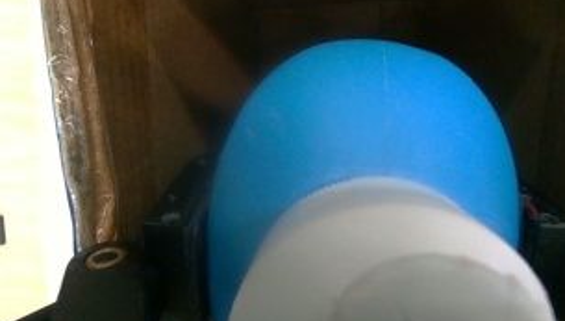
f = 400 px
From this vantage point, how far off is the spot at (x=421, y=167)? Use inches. 3
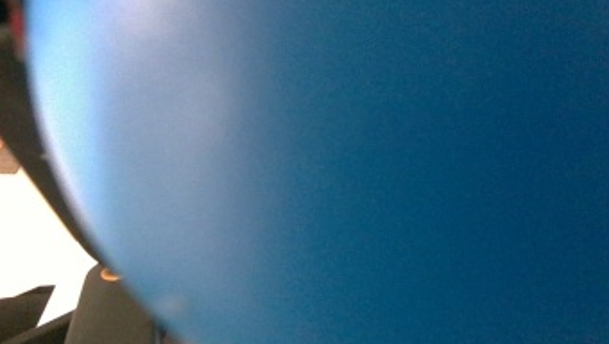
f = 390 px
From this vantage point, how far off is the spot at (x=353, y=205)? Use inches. 2
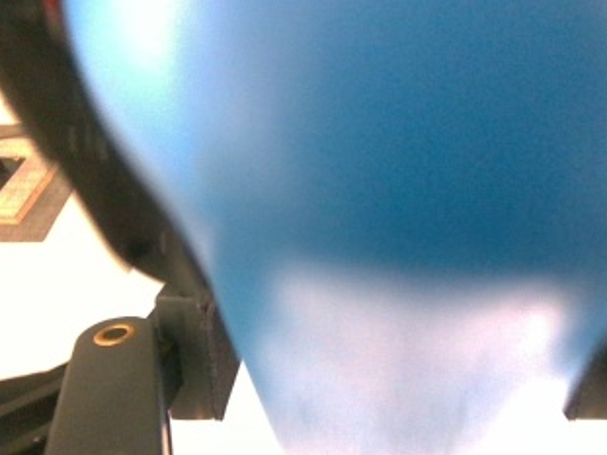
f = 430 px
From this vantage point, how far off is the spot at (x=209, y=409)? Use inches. 3
